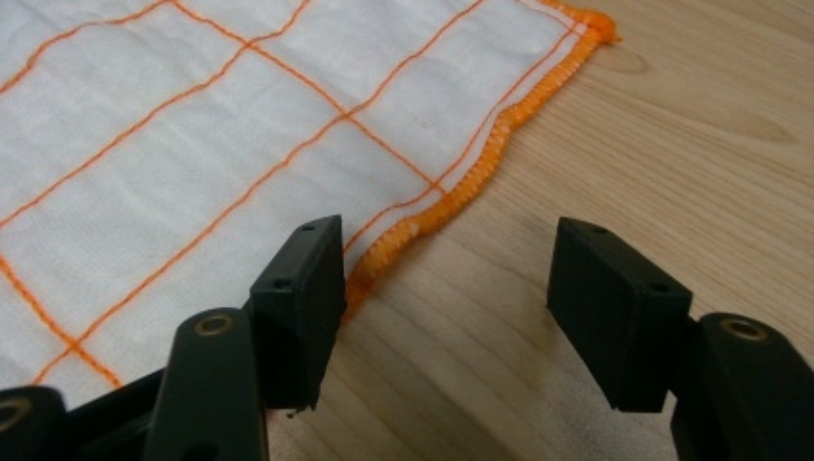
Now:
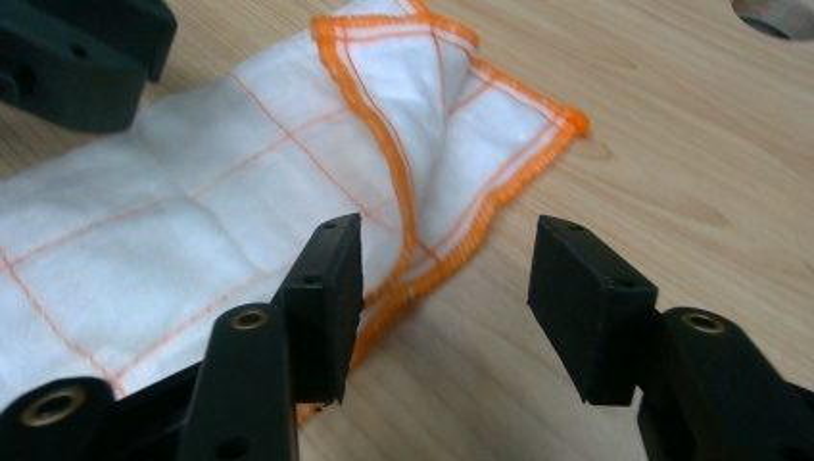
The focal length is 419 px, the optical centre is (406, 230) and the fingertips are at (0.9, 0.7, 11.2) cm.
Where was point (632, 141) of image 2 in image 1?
[670, 49]
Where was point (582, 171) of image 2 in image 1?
[613, 86]
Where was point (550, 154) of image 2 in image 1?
[572, 66]
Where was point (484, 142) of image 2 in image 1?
[493, 54]
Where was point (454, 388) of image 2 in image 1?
[469, 342]
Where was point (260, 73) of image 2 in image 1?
out of view
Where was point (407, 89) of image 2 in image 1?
out of view
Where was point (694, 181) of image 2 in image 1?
[751, 94]
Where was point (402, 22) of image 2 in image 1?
out of view
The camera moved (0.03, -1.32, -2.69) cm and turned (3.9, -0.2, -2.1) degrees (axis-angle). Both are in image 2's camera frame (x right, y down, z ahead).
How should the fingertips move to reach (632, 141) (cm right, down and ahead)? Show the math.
In image 1: (670, 49)
Lens distortion: small
With the camera's turn undone = (670, 49) rotated by (-3.9, 0.2, 2.1) degrees = (671, 91)
Disparity in y = 91 - 141 = -50 px
Pixels from centre = 91 - 230 = -139 px
Depth = (focal length * move down - pixels from centre * move ahead) / disparity = (419 * (-1.32) - (-139) * (-2.69)) / (-50) = (-553.08 - 373.91) / (-50) = -926.99 / (-50) = 18.5 cm
Right of the camera = (x - centre x) * depth / focal length = (632 - 406) * 18.5 / 419 = 10.0 cm
Down from the camera = (y - centre y) * depth / focal length = (141 - 230) * 18.5 / 419 = -3.9 cm
From the fingertips = (right, down, depth) - fingertips = (10.0, -3.9, 18.5) - (0.9, 0.7, 11.2) = (9.1, -4.6, 7.3) cm
Would closing now pinch that exact spot? no
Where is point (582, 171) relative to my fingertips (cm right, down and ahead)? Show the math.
In image 1: (613, 86)
Lens distortion: small
With the camera's turn undone = (613, 86) rotated by (-3.9, 0.2, 2.1) degrees = (615, 124)
Disparity in y = 124 - 171 = -47 px
Pixels from centre = 124 - 230 = -106 px
Depth = (focal length * move down - pixels from centre * move ahead) / disparity = (419 * (-1.32) - (-106) * (-2.69)) / (-47) = (-553.08 - 285.14) / (-47) = -838.22 / (-47) = 17.8 cm
Right of the camera = (x - centre x) * depth / focal length = (582 - 406) * 17.8 / 419 = 7.5 cm
Down from the camera = (y - centre y) * depth / focal length = (171 - 230) * 17.8 / 419 = -2.5 cm
From the fingertips = (right, down, depth) - fingertips = (7.5, -2.5, 17.8) - (0.9, 0.7, 11.2) = (6.6, -3.2, 6.6) cm
Would closing now pinch that exact spot? no
